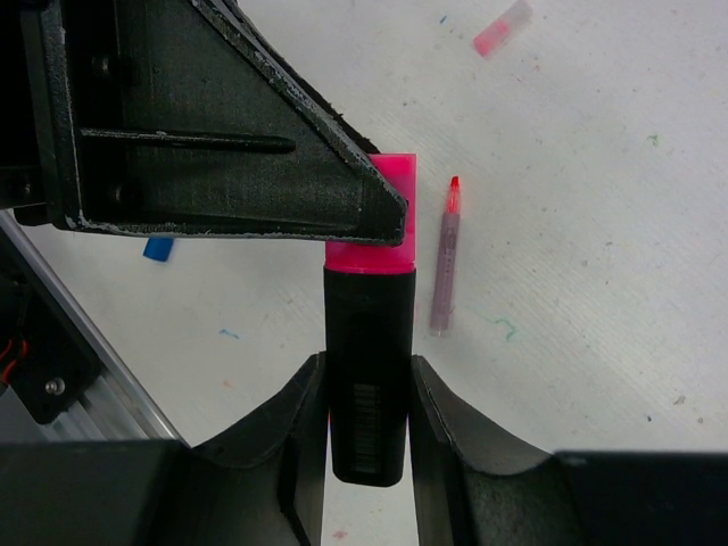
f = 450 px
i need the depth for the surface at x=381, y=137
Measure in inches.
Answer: 12.3 inches
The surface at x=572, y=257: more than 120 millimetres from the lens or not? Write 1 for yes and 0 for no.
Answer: 1
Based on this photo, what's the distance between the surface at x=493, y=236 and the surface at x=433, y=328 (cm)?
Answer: 7.1 centimetres
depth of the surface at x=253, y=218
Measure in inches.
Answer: 4.5 inches
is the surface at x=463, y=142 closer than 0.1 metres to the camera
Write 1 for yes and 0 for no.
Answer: 0
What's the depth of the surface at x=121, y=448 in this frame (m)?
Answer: 0.036 metres
